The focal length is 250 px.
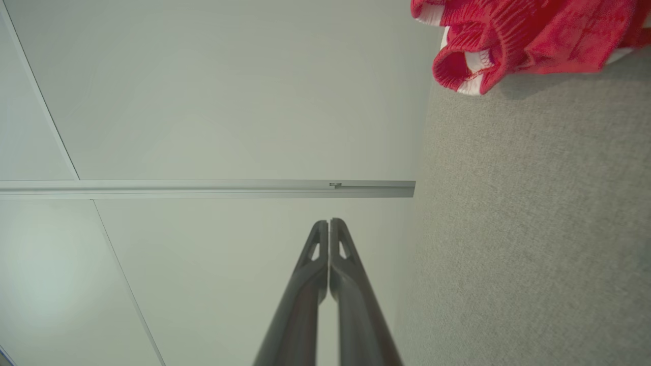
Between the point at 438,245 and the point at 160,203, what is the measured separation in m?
0.817

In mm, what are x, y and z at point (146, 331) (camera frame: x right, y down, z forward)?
(-685, 505, 952)

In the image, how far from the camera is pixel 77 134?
69.3cm

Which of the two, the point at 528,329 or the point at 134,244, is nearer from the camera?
the point at 528,329

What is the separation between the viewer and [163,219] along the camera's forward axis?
0.811m

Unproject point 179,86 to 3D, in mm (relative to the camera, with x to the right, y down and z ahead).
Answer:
(-368, -296, 637)

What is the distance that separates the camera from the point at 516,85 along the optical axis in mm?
177

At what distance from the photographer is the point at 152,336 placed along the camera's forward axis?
961mm

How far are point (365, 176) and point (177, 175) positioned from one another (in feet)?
1.816

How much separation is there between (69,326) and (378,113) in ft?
4.333

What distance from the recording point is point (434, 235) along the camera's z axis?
31.5cm

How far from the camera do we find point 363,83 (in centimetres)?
62.2

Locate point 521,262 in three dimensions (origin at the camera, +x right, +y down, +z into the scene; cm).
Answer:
(13.7, 4.2, 16.9)

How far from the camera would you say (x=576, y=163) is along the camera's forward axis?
13.2 centimetres

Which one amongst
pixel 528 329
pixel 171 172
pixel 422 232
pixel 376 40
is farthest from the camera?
pixel 171 172

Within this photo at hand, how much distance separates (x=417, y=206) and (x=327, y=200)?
1.318ft

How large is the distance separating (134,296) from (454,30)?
1.195 meters

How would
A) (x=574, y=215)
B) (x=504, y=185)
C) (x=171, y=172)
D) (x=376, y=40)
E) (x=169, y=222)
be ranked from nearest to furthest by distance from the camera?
(x=574, y=215)
(x=504, y=185)
(x=376, y=40)
(x=171, y=172)
(x=169, y=222)

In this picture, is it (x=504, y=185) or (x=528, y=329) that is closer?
(x=528, y=329)

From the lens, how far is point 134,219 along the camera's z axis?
81.5cm

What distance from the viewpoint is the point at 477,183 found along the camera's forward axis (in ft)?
0.729

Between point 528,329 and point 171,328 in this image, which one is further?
point 171,328

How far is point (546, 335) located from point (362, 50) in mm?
628
